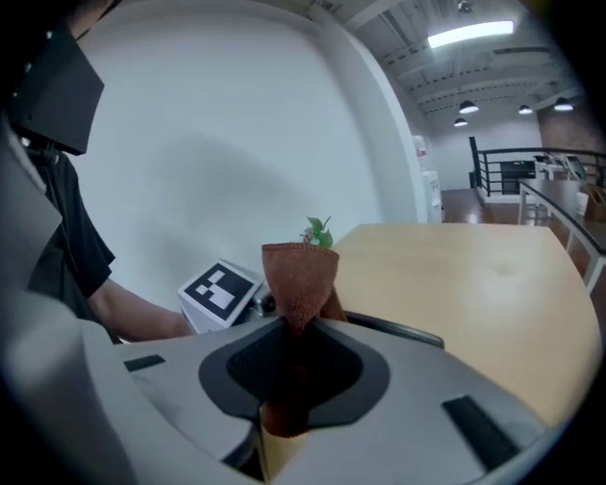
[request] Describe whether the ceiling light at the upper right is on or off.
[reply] The ceiling light is on.
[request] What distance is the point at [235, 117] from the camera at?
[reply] Approximately 45.8cm
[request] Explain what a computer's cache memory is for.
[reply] Cache memory keeps frequently used data close to the processor so it can be accessed more quickly.
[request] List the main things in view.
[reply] Gripper, brown pot-like object, green leaves, wooden table, black-and-white marker, person's arm, white wall, ceiling lights, railing
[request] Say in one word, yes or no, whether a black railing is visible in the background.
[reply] Yes
